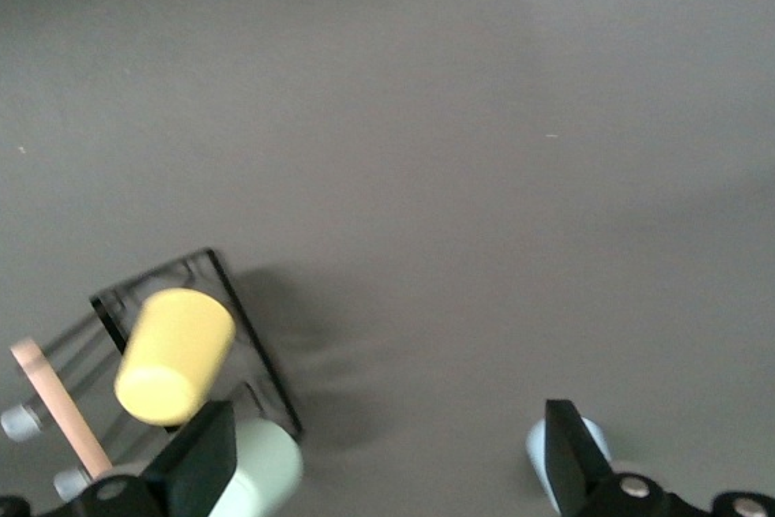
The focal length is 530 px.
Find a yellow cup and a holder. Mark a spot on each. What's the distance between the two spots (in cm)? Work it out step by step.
Yellow cup: at (175, 356), depth ≈ 38.7 cm
Holder: at (247, 328), depth ≈ 53.3 cm
Difference in the image plane ≈ 0.9 cm
Depth difference = 53.3 - 38.7 = 14.6 cm
Distance = sqrt(difference in the image plane^2 + depth difference^2) = sqrt(0.9^2 + 14.6^2) = 14.6 cm
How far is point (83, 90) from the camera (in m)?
0.473
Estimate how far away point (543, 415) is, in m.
0.571
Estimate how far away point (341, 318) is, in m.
0.536
